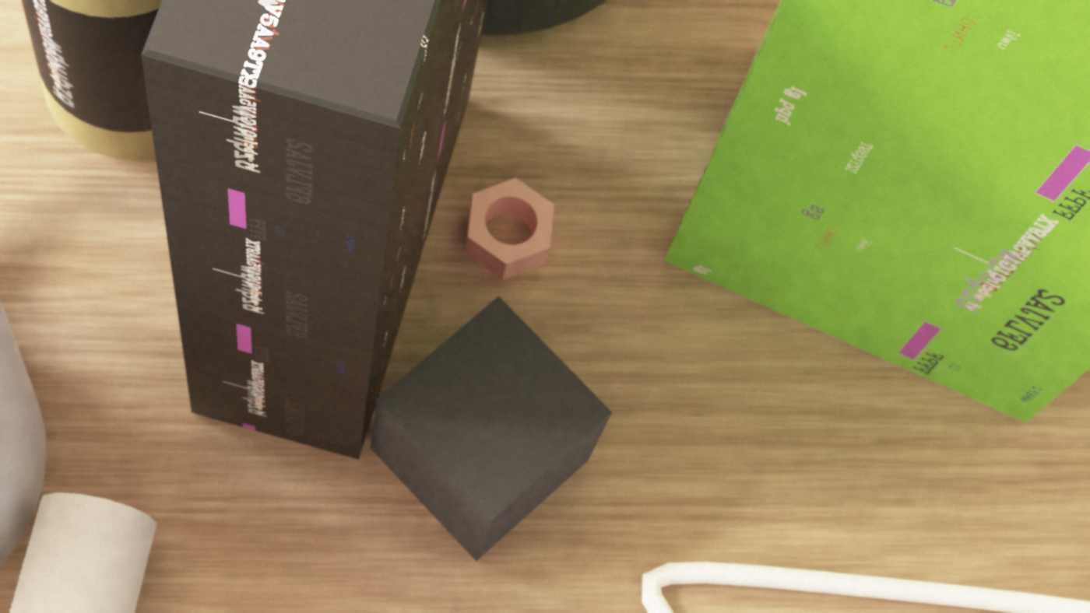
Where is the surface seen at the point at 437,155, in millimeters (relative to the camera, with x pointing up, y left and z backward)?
(31, 22, -407)

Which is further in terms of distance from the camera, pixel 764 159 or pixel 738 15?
pixel 738 15

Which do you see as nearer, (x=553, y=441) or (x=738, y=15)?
(x=553, y=441)

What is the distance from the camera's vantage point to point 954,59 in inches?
13.76

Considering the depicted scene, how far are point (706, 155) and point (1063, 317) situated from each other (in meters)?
0.104

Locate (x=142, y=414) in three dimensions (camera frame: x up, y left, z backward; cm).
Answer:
(-2.4, 9.0, -44.0)

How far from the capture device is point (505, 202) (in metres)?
0.463

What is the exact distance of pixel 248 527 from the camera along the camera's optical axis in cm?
43.4

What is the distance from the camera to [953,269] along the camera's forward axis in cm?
41.5

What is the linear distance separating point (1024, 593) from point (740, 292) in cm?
9.5

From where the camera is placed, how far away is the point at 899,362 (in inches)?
18.29

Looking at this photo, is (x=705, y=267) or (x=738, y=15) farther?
(x=738, y=15)

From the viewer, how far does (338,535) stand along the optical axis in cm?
43.6

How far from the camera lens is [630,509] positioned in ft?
1.464

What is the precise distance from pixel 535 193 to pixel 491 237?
0.016 m

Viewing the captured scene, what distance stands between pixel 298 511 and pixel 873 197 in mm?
144

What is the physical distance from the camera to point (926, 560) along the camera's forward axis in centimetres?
45.1

